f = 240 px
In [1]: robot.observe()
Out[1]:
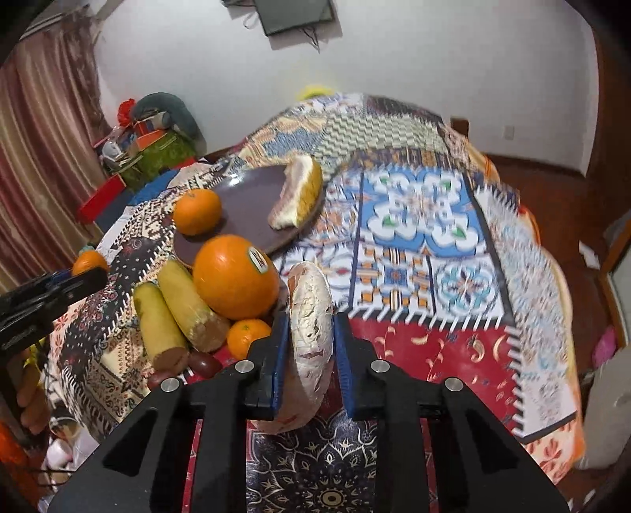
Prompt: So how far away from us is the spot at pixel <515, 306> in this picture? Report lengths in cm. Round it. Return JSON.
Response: {"value_cm": 14}

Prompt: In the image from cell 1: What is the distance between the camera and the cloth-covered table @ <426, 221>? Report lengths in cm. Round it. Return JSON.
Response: {"value_cm": 23}

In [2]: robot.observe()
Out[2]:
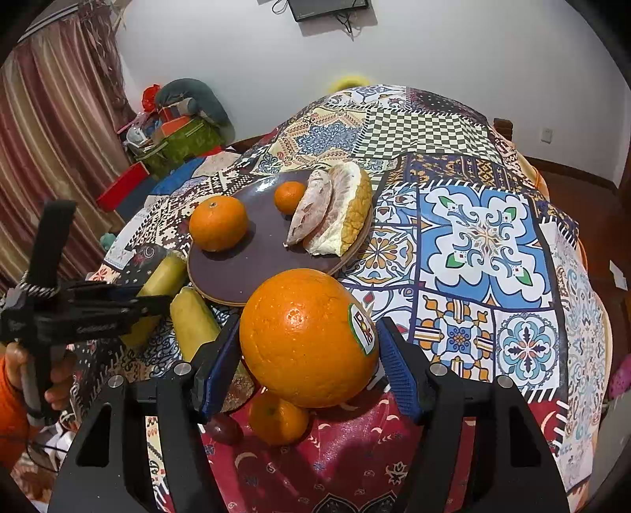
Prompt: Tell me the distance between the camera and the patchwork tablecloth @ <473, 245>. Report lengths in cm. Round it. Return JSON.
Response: {"value_cm": 17}

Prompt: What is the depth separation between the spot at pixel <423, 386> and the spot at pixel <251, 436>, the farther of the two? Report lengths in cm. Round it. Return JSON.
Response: {"value_cm": 6}

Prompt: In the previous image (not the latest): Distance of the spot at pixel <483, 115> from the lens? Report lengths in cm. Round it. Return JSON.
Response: {"value_cm": 101}

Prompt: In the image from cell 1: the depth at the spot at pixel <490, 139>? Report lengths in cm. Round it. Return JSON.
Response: {"value_cm": 111}

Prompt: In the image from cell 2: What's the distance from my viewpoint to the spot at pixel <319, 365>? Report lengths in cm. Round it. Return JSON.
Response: {"value_cm": 9}

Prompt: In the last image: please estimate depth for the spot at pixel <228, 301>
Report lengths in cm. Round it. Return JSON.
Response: {"value_cm": 19}

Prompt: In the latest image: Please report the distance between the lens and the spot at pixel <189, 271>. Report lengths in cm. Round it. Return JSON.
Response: {"value_cm": 22}

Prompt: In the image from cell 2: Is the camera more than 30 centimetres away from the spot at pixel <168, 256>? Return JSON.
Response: {"value": false}

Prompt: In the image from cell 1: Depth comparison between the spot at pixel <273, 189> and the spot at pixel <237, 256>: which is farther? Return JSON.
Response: {"value": "spot at pixel <273, 189>"}

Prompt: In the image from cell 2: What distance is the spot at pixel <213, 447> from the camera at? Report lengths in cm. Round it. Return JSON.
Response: {"value_cm": 12}

